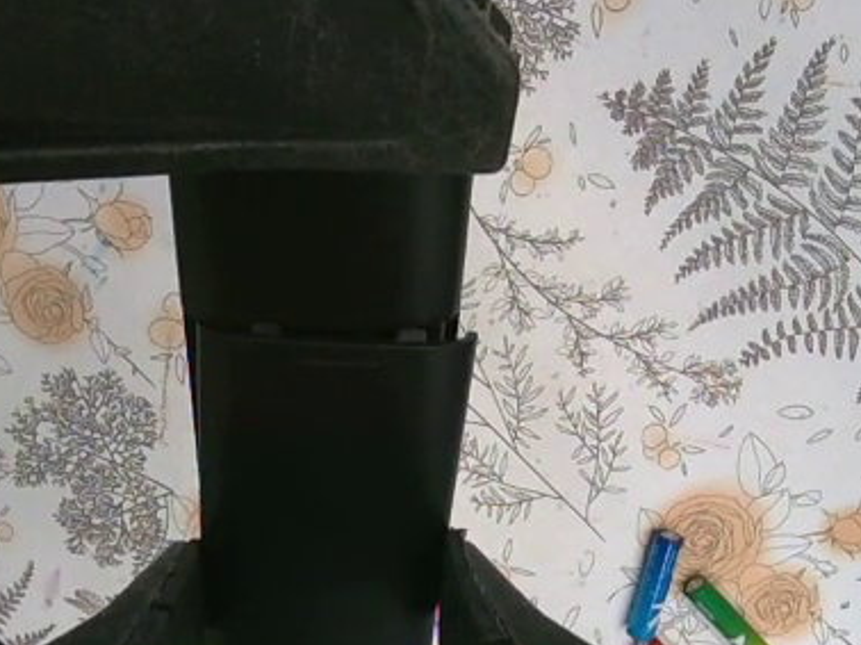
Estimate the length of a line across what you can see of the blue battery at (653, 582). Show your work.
Physical size ≈ 4.5 cm
Opposite edges: (636, 643), (669, 531)
Size in the image = √((669 − 636)² + (643 − 531)²) = 117 px
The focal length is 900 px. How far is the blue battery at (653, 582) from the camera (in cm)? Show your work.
Distance = focal length × physical size ÷ size in the image = 900 × 4.5 ÷ 117 = 34.6 cm
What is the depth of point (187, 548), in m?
0.14
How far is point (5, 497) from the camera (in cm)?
33.3
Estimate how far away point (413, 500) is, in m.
0.14
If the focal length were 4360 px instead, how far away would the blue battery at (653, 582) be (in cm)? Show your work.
Distance = focal length × physical size ÷ size in the image = 4360 × 4.5 ÷ 117 = 167.7 cm
